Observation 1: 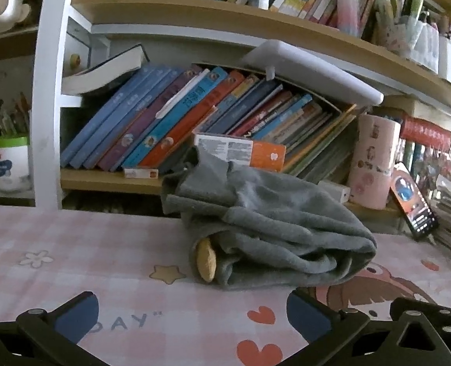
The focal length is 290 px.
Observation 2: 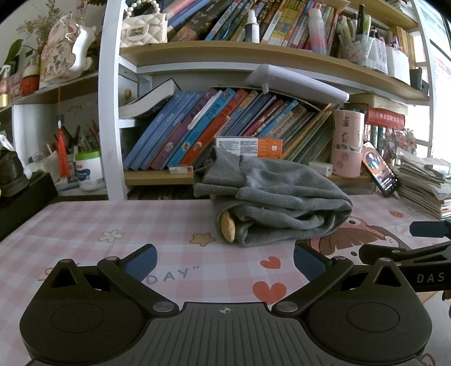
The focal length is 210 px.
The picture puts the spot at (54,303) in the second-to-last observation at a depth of 19 cm.
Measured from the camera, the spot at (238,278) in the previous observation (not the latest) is 26 cm away.
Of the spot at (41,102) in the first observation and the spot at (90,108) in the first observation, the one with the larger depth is the spot at (90,108) in the first observation.
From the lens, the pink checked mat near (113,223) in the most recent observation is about 32 cm away.
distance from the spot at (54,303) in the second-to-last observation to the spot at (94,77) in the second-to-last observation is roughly 34 cm
